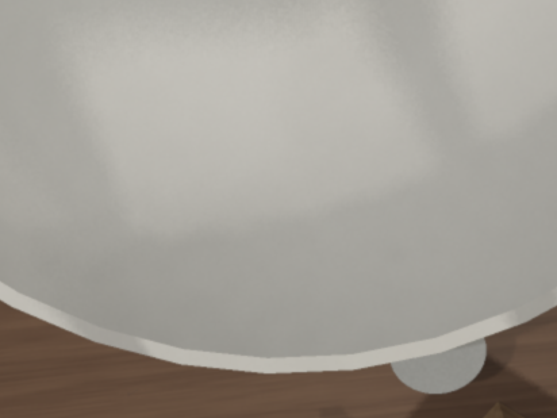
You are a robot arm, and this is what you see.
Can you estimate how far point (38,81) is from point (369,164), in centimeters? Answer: about 6.7 cm
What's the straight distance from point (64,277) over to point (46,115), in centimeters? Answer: about 3.4 cm
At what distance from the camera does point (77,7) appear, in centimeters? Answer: about 14.4 cm
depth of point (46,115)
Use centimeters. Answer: about 14.1 cm
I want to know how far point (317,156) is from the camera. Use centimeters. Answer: about 14.7 cm
